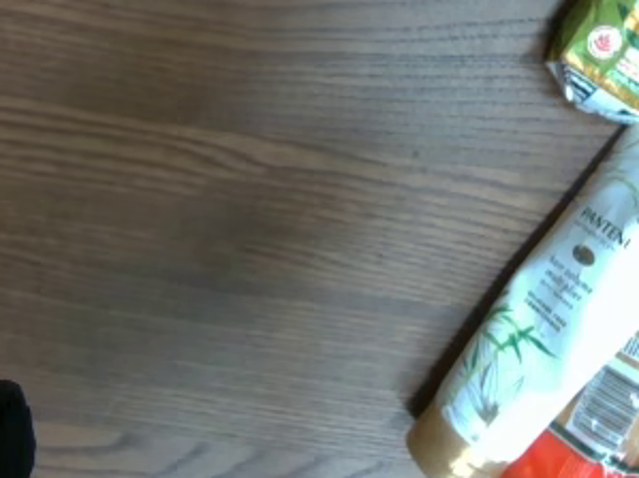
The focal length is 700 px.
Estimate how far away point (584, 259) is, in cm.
32.8
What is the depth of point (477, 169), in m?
0.35
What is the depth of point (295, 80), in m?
0.34
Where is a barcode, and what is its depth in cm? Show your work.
Position in the image: (612, 397)
Edges: (589, 444), (625, 374)
Size in pixels = sqrt((625 - 589)^2 + (444 - 374)^2) = 79 px
Physical size: about 3.9 cm
Distance from the camera = focal length * physical size / size in pixels = 700 * 3.9 / 79 = 34.6 cm
